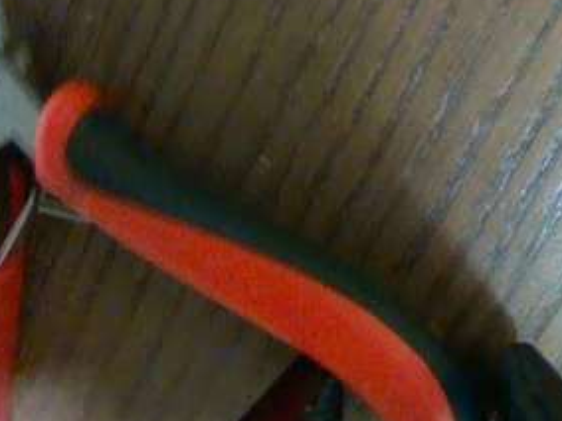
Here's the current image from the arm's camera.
**Question:** How far are point [107, 418] and point [216, 113] from each other? Report lengths in centimeters.
**Answer:** Approx. 5.2 cm

**Question:** How far away does point [92, 279] sit from the point where this was shot? Report lengths in centimeters.
**Answer:** Approx. 10.2 cm

**Question:** Point [374, 376] — depth? Report lengths in centimeters.
**Answer:** Approx. 8.5 cm

**Question:** How far does point [339, 295] lie from the point of view of this shot? Report lengths in centimeters.
**Answer:** Approx. 8.5 cm

**Question:** What is the distance between the camera and point [125, 198]? Report lengths in centimeters.
**Answer:** Approx. 8.9 cm

**Question:** Is point [363, 380] located more distant from the camera compared to point [107, 418]?
**Answer:** No

**Question:** quick q: point [216, 113] under 4 cm from the cam?
**Answer:** No

**Question:** Any idea how far point [125, 198] is from point [374, 376]? Report lengths in centimeters.
**Answer:** Approx. 4.0 cm

